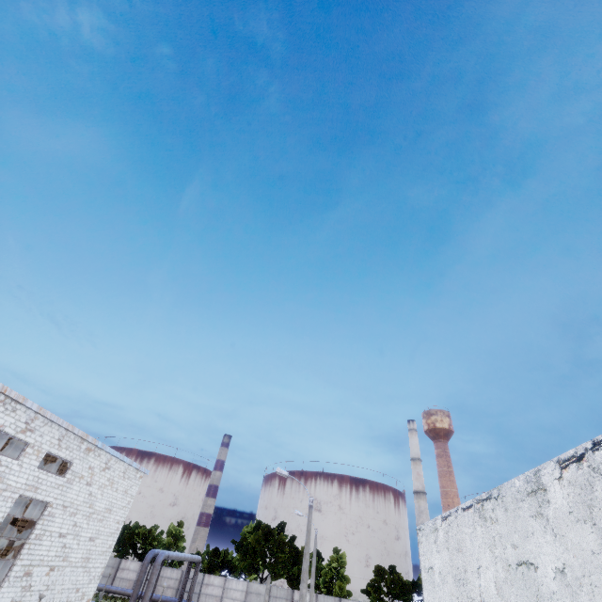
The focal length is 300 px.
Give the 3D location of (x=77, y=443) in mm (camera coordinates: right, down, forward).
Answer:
(-16873, 10763, 22734)

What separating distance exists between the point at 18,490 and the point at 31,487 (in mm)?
881

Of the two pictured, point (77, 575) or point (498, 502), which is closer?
point (498, 502)

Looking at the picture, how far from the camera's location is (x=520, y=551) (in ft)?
22.9

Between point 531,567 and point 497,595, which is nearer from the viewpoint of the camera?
point 531,567

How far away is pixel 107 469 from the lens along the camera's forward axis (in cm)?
2598

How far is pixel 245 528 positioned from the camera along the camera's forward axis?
48031 mm

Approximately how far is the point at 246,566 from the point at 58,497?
96.6ft

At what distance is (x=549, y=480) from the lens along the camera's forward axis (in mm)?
6184

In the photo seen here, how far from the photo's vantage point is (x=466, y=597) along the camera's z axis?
9.47 metres

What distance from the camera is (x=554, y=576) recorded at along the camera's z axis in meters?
5.91

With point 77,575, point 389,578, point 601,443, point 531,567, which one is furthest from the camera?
point 389,578

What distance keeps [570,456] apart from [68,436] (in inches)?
1111

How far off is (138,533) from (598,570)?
5703cm

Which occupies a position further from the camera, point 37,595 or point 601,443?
point 37,595

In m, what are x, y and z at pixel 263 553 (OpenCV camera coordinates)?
(-4.95, 33.64, 40.09)

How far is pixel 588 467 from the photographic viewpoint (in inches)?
208

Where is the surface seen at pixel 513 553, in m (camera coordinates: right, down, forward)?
(5.11, 6.08, 7.25)

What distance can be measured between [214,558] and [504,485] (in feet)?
162

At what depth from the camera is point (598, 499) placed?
16.5 feet

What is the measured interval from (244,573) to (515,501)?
5143 cm

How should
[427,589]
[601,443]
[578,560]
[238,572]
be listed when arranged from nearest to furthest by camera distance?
[601,443] < [578,560] < [427,589] < [238,572]

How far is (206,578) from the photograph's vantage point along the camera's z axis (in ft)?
126
